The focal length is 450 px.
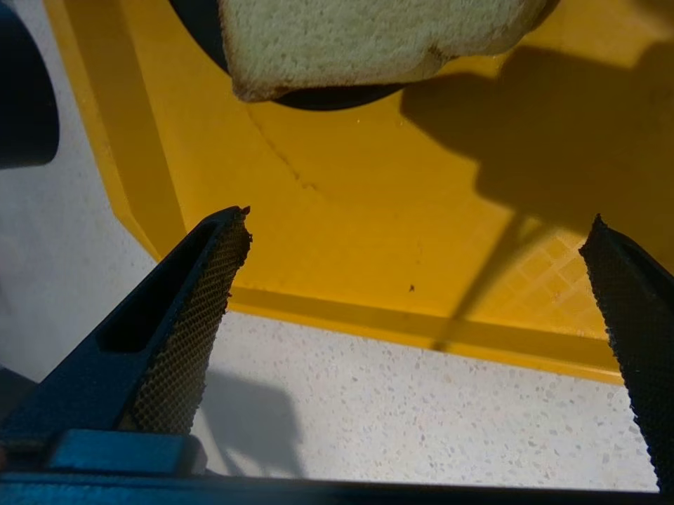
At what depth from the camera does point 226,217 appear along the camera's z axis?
0.12 m

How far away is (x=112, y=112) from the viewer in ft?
0.90

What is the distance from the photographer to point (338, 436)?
28.0 centimetres

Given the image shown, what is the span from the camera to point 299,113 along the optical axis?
208 millimetres

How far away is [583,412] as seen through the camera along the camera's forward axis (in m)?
0.18

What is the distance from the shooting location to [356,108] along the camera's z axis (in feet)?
0.62

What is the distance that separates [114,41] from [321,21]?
17.1 centimetres

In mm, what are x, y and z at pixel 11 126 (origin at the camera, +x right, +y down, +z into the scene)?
(-248, -96, 365)

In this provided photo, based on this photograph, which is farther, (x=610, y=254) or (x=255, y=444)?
(x=255, y=444)

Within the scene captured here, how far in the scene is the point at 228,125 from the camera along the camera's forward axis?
23.8 cm

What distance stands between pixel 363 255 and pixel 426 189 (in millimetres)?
48

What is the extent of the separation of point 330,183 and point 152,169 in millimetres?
133

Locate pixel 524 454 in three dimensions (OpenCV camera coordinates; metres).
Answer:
(0.087, 0.093, 0.202)

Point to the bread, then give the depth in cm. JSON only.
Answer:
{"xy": [371, 42], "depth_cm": 14.1}

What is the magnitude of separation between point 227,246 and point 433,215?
0.10 meters

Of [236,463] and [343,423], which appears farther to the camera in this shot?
[236,463]

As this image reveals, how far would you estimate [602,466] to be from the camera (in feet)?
0.59

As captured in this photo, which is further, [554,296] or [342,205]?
[342,205]
